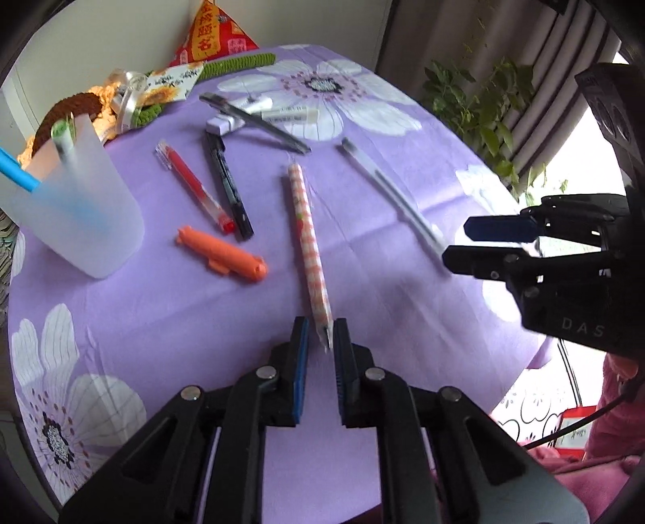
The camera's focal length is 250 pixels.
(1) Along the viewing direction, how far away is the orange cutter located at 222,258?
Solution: ~5 inches
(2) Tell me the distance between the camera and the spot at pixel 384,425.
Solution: ~2 inches
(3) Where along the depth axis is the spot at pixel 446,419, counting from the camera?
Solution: ~2 inches
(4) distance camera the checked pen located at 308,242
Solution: ~6 inches
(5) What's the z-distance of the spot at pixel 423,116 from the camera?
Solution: ~10 inches
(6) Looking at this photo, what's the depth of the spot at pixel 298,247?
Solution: ~6 inches
